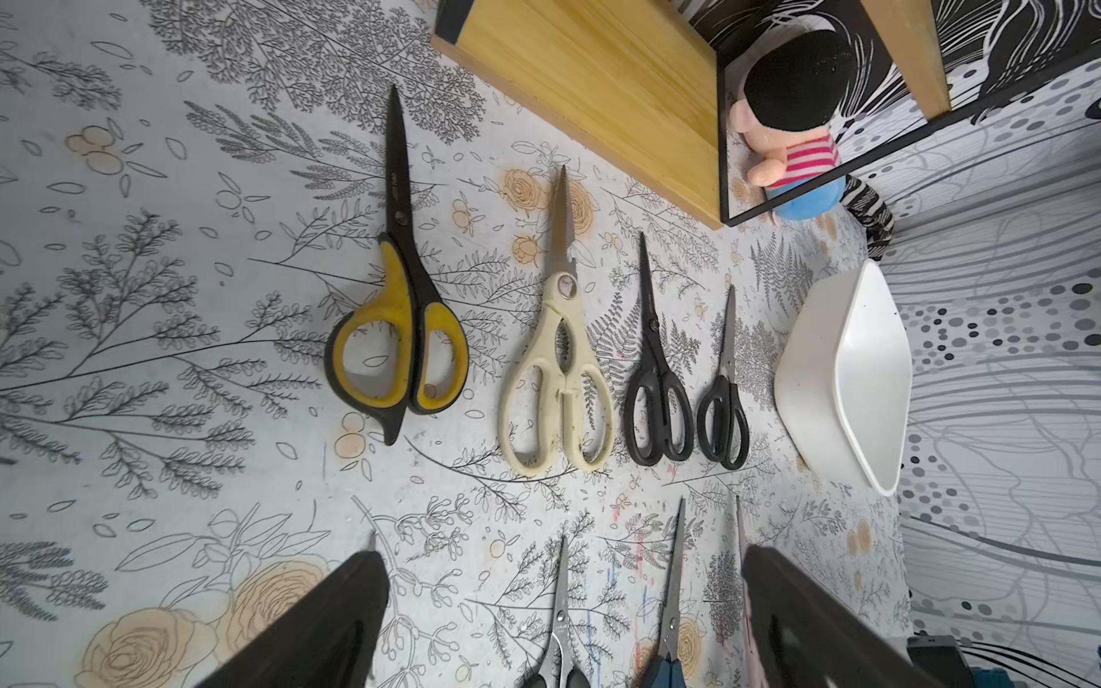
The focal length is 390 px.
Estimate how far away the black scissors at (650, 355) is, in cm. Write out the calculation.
Real size ≈ 14.7 cm
Edges: (640, 257), (661, 455)
Apparent size = √((661 - 640)² + (455 - 257)²) = 199 px
Depth = focal length · real size / apparent size = 390 · 14.7 / 199 = 28.8 cm
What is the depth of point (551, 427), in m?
0.230
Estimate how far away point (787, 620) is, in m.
0.076
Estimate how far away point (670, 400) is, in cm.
31.7
